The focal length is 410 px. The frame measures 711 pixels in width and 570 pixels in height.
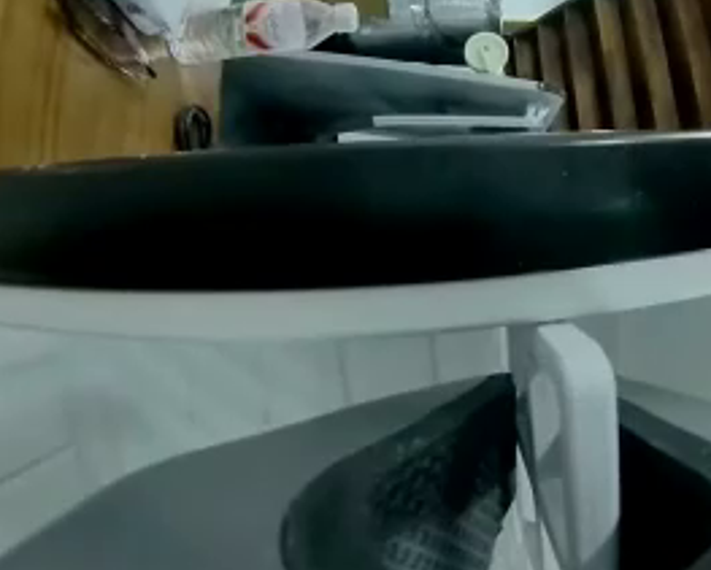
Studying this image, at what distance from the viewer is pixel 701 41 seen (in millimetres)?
1382

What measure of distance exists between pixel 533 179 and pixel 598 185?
0.012 meters

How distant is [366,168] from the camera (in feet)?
0.220

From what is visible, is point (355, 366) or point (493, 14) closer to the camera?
point (355, 366)

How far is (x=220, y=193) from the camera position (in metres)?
0.074

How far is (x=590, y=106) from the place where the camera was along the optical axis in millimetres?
2159

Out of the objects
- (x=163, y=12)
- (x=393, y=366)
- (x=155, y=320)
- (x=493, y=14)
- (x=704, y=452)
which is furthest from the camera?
(x=493, y=14)

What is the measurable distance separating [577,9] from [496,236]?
3.108 m

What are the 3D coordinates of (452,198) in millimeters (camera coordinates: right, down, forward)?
(15, -14, 65)

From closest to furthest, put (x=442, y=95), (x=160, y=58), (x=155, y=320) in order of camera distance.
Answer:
(x=155, y=320), (x=160, y=58), (x=442, y=95)

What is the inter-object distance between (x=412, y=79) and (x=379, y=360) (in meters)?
0.934

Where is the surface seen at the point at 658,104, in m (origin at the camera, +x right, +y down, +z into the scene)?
(1.629, -0.975, 1.674)

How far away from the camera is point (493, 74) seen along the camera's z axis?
37.05 inches

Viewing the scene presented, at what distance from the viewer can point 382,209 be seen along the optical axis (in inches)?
2.67

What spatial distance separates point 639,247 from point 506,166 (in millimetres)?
28

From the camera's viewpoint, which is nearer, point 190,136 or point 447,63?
point 190,136

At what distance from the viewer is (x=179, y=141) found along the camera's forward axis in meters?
0.506

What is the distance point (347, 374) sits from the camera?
0.286m

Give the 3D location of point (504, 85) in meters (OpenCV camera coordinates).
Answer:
(0.353, -0.506, 0.908)

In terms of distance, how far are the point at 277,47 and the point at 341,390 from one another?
37.6cm

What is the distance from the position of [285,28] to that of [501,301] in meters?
0.466

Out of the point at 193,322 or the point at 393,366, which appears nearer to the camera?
the point at 193,322

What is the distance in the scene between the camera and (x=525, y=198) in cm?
6.2
